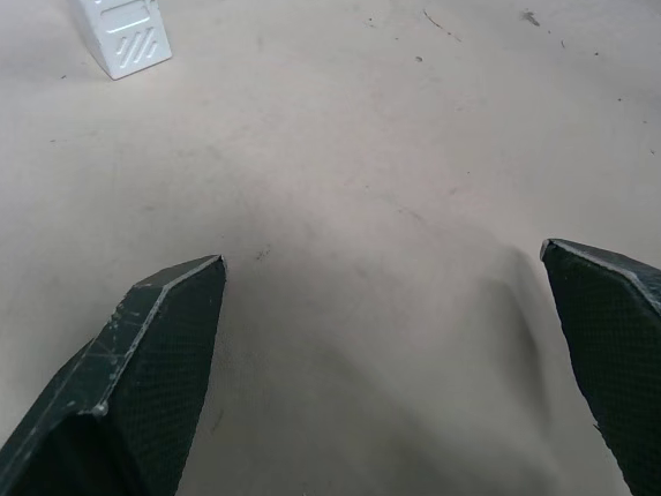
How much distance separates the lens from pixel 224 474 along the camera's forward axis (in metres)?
0.08

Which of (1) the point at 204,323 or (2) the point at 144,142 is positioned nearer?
(1) the point at 204,323

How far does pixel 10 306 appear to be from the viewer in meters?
0.10

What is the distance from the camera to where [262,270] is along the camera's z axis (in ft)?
0.35

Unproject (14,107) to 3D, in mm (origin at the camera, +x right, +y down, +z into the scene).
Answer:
(-91, -41, 132)

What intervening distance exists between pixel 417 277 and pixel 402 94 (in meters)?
0.07

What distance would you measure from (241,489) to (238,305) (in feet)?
0.12

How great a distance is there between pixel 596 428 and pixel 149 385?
0.272 ft

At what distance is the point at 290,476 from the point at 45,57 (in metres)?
0.14

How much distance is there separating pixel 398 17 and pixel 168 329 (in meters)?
0.14

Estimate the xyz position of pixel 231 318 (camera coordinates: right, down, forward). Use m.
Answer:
(-0.022, 0.016, 0.101)

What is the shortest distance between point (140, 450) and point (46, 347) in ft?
0.16

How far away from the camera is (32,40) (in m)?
0.14

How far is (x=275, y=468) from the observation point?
8.5cm

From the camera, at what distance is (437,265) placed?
108 millimetres

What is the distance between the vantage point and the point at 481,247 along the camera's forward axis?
11.1 cm

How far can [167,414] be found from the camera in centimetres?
7.0

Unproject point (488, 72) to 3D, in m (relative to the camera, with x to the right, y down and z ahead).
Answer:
(0.052, -0.058, 0.147)

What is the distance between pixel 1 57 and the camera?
139 millimetres

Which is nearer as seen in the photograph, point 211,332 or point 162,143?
point 211,332
